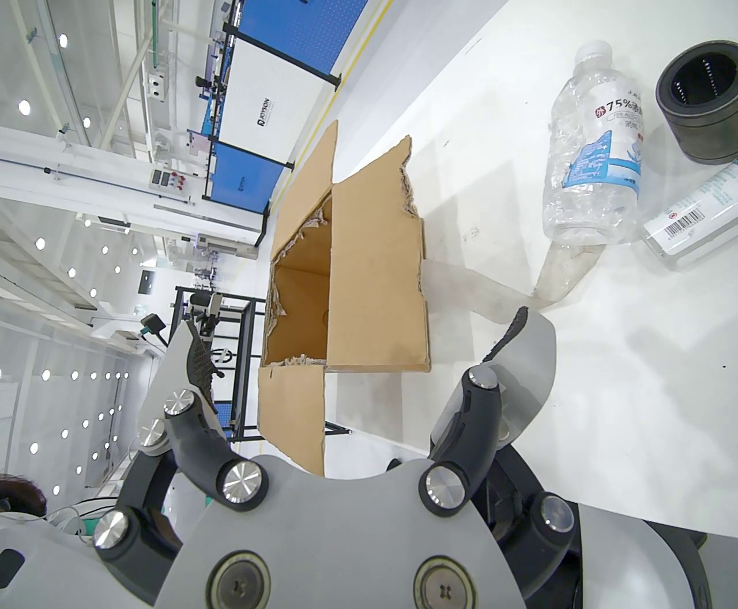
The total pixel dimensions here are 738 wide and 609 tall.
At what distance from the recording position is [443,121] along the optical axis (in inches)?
17.05

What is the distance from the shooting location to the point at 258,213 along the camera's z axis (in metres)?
5.006

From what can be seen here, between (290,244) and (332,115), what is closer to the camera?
(290,244)

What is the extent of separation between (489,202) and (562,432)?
10.42 inches

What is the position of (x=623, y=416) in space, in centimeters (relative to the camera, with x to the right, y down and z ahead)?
(21.5, 9.7, 20.2)

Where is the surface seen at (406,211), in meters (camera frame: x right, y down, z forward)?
(0.049, -0.081, 0.270)

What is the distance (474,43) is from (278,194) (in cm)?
461.0

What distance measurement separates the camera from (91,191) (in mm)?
3571

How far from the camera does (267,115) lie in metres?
3.233

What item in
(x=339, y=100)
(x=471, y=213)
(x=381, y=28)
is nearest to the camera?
(x=471, y=213)

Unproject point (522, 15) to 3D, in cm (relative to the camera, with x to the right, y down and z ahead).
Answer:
(21.8, -36.0, 32.0)

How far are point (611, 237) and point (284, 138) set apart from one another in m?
4.051

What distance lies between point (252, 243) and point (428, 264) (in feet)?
16.907

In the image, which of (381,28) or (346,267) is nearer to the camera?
(346,267)

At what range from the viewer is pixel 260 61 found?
2.641m

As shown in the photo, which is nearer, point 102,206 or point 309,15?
point 309,15

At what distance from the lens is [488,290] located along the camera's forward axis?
1.074ft

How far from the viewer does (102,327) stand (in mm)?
5136

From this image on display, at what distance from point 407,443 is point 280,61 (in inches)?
136.50

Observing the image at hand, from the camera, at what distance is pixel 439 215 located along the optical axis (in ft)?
1.373

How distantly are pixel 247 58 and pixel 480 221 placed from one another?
133.96 inches

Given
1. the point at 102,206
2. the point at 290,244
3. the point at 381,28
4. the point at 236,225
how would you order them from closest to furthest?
the point at 290,244 < the point at 381,28 < the point at 102,206 < the point at 236,225

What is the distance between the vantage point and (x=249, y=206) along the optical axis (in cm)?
484.0
